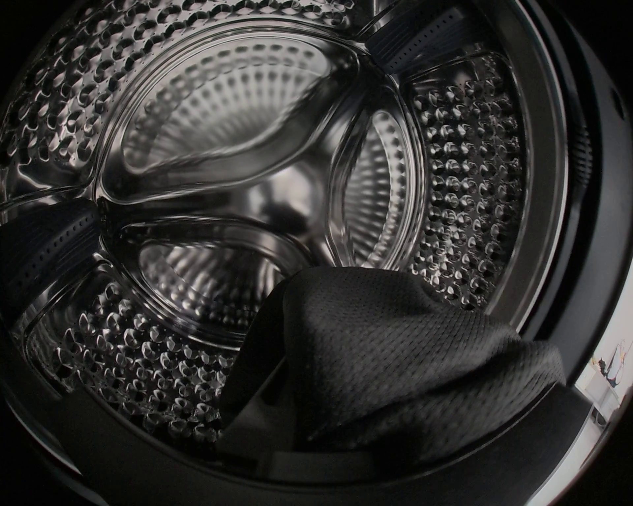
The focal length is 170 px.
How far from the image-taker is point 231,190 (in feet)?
0.552

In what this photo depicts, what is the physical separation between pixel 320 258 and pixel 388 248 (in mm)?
144

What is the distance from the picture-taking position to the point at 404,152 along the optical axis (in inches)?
9.94

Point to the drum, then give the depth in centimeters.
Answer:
[217, 132], 14.7 centimeters

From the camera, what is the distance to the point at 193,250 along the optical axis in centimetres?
18.7

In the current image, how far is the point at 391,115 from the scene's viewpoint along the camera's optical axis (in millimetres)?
219

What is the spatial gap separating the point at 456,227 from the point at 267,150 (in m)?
0.301

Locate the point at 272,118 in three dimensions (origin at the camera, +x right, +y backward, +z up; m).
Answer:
(-0.047, -0.155, 0.147)

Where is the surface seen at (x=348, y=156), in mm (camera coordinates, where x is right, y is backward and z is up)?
(40, -197, 120)

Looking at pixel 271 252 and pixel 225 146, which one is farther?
pixel 271 252

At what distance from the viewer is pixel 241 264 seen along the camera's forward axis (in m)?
0.211

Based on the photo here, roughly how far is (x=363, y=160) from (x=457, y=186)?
0.543 ft

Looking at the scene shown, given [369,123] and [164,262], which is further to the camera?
[369,123]

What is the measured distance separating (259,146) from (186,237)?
138 millimetres

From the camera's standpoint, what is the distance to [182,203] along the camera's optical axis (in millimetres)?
160

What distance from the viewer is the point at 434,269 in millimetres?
265

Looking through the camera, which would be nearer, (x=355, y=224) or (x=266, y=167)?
(x=266, y=167)

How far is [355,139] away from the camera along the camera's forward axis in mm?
196
